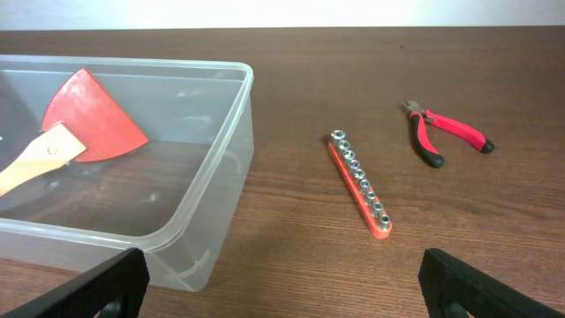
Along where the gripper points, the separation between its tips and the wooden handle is 8 in.
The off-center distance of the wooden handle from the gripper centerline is 9 in to the left.
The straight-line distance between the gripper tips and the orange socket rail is 7 in.
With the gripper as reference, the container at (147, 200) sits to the left.
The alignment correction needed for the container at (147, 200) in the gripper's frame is 5 in to the left and 3 in down.
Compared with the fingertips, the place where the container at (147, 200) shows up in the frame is higher.
